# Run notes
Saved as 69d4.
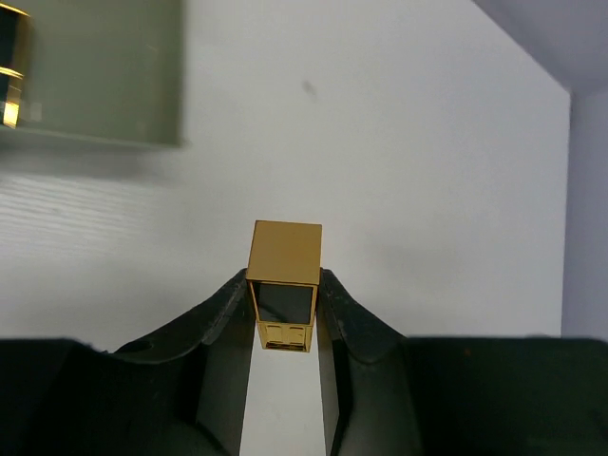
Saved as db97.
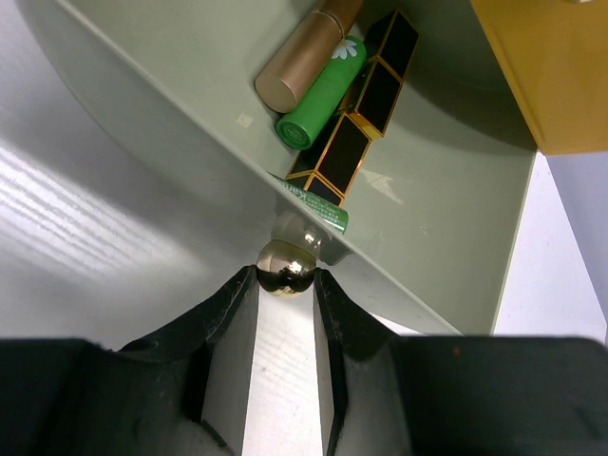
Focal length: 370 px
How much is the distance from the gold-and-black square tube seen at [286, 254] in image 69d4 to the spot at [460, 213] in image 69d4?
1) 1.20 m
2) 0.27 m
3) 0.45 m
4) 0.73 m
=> 3)
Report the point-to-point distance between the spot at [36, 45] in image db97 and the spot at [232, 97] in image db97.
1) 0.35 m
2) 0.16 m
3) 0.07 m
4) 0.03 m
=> 3)
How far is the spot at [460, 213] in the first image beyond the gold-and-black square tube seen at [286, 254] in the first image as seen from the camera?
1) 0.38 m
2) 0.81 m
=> 1)
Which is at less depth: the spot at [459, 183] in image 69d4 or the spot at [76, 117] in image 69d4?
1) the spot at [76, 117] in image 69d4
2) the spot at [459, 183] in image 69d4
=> 1)
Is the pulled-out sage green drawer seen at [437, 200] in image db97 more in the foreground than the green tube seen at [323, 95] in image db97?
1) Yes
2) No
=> 2)
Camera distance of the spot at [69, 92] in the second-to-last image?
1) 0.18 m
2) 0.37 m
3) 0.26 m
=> 3)
